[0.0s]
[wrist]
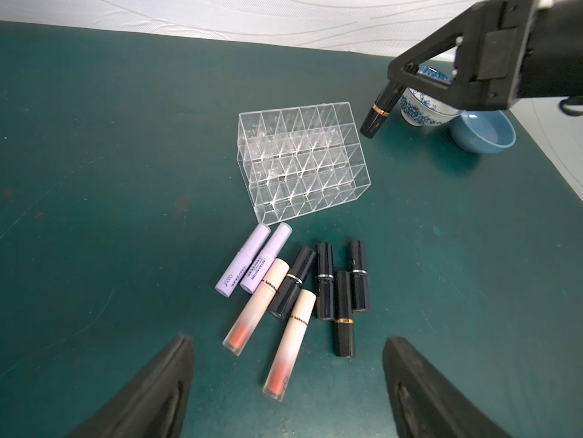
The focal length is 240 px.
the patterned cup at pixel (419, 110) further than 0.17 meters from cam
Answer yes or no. Yes
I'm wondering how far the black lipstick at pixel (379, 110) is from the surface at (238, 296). 0.226 meters
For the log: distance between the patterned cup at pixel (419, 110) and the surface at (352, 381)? 0.373 meters
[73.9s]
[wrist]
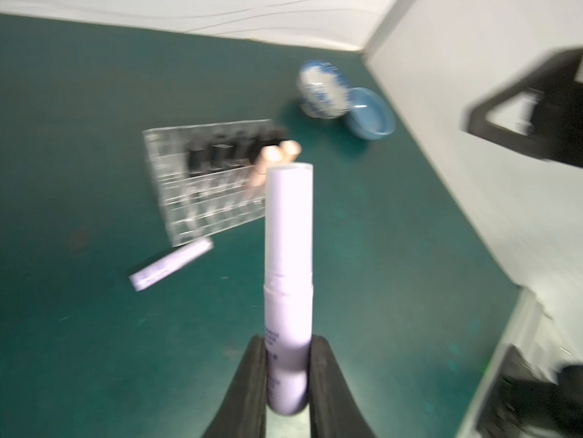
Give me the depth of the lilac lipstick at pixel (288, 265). 0.077 meters
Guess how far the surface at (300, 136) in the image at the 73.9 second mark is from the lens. 0.438 meters
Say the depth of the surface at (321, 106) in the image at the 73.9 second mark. 0.421 meters
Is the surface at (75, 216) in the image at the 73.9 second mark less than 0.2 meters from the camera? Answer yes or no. No
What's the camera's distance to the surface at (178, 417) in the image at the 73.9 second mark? 0.225 meters
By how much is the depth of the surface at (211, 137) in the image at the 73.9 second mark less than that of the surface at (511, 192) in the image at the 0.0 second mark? 0.181 meters
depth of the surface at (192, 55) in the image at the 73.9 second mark 0.390 meters
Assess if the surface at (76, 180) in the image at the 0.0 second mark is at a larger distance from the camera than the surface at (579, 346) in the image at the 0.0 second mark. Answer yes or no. No
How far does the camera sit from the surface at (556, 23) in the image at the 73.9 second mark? 0.449 meters
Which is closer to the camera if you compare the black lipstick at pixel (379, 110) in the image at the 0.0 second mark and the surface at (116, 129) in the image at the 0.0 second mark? The black lipstick at pixel (379, 110) in the image at the 0.0 second mark
